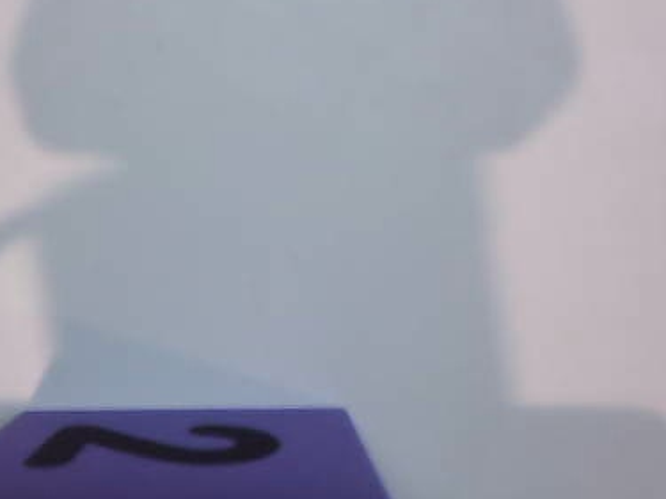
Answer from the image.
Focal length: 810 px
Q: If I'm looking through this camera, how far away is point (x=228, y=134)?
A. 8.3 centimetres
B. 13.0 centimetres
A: B
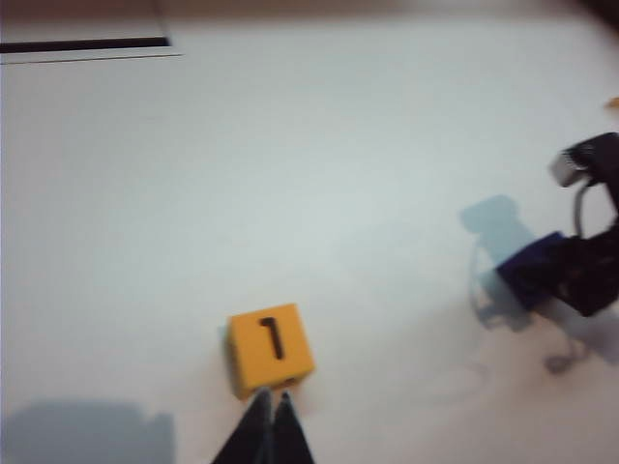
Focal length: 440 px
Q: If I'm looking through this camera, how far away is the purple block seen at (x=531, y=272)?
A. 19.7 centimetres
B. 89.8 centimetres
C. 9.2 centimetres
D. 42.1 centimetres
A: D
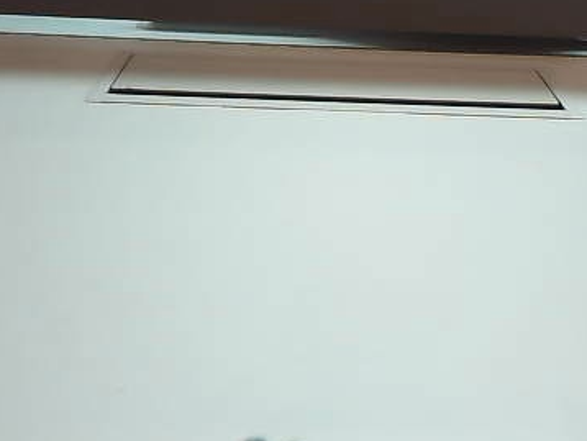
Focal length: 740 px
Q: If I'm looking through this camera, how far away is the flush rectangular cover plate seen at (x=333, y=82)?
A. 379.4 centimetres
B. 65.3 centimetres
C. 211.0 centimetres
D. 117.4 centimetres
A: B
